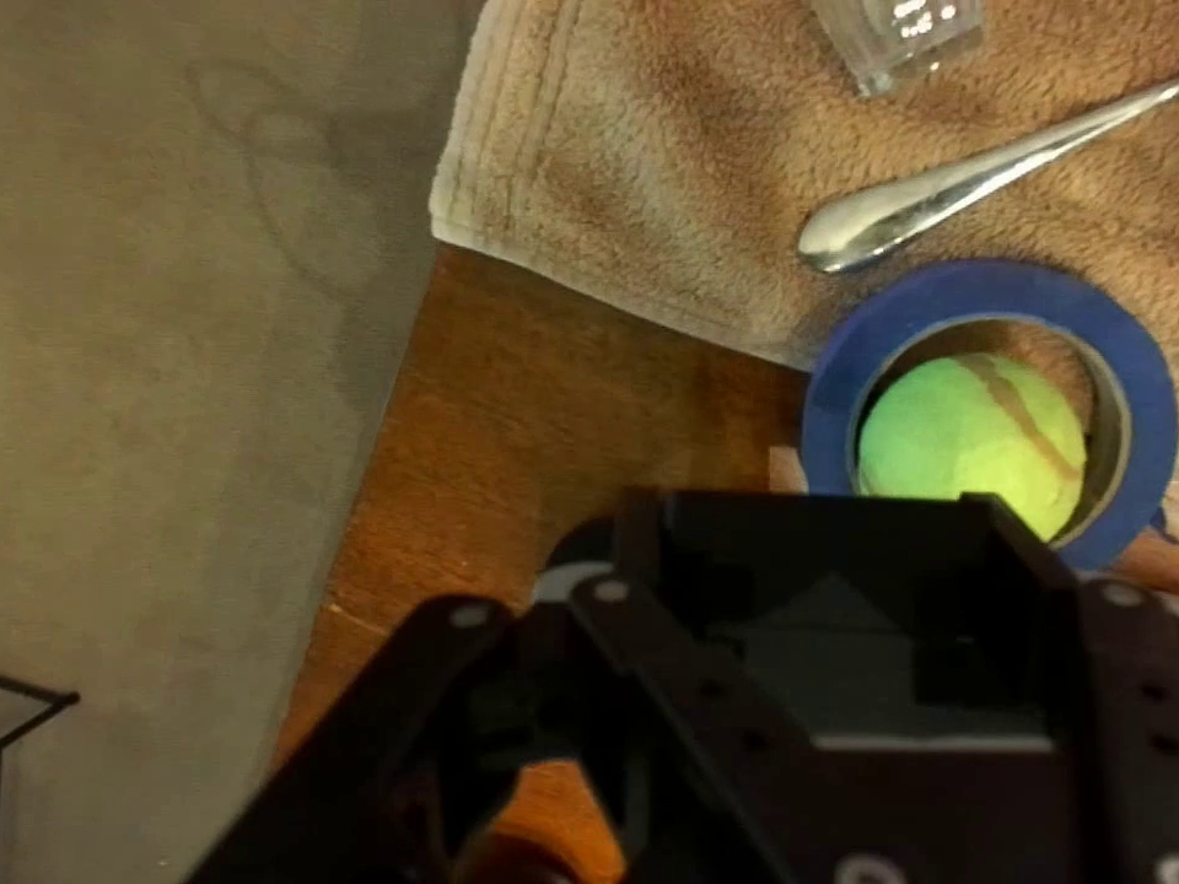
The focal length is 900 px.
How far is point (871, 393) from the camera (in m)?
0.28
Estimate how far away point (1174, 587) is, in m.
0.30
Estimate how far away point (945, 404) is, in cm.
25.6
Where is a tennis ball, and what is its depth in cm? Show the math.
Position in the image: (973, 425)
Endpoints: (870, 409), (1083, 463)
Size in pixels = sqrt((1083 - 870)**2 + (463 - 409)**2) = 220 px
Real size ~ 6.3 cm
Depth = focal length * real size / size in pixels = 900 * 6.3 / 220 = 25.8 cm
